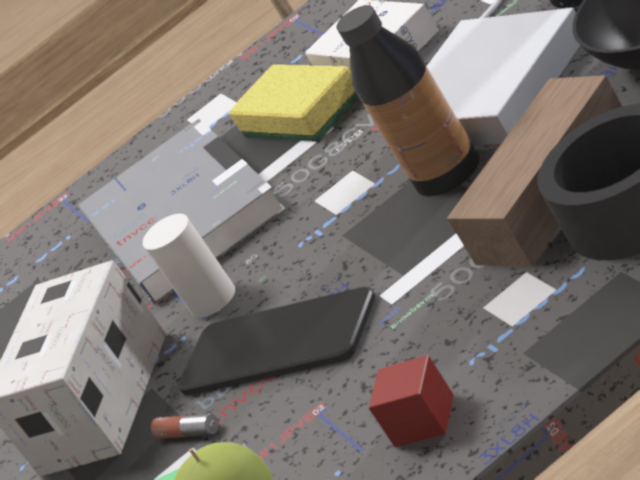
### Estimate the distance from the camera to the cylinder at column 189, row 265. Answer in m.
1.54 m

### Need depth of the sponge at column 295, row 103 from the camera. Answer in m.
1.69 m

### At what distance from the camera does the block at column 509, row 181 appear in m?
1.41 m

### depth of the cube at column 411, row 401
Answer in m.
1.30 m

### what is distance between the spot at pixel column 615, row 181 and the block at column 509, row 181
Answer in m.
0.07 m

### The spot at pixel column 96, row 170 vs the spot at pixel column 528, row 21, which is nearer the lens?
the spot at pixel column 528, row 21

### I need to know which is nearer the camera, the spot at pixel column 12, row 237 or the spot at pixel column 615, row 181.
the spot at pixel column 615, row 181

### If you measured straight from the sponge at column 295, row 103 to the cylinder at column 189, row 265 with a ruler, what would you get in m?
0.21 m

